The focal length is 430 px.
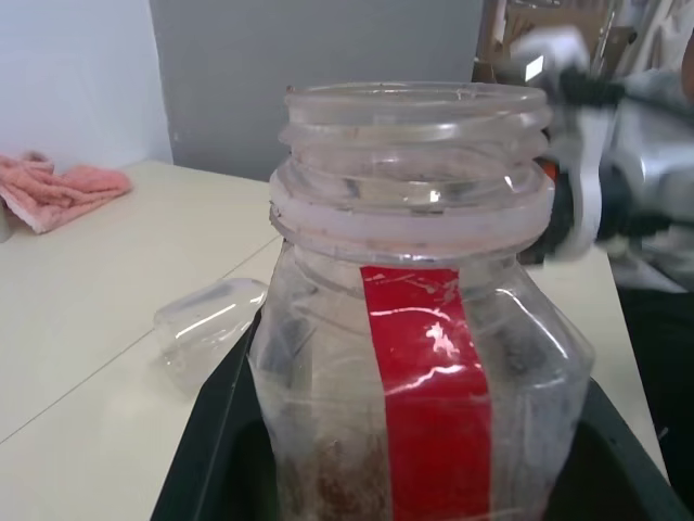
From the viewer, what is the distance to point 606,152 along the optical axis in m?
0.219

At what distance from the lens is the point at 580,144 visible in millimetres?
209

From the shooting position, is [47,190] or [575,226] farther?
[47,190]

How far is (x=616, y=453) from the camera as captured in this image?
0.201 feet

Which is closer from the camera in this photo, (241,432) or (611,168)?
(241,432)

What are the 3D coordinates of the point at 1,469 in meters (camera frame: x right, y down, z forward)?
(-0.200, 0.120, 0.244)

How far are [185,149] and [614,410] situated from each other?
0.882 m

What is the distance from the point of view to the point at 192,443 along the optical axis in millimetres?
61

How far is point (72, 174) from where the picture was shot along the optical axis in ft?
2.013

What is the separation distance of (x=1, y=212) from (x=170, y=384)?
36.4 cm

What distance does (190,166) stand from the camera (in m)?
0.846

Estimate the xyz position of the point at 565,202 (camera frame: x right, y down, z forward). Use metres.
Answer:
(0.111, -0.031, 0.214)

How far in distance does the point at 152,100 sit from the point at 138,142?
8.5 cm

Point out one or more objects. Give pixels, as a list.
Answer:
- wine glass [209,327]

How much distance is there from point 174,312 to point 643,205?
0.967 ft

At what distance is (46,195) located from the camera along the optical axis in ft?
1.738

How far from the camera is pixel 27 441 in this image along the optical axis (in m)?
0.261

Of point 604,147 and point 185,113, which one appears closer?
point 604,147
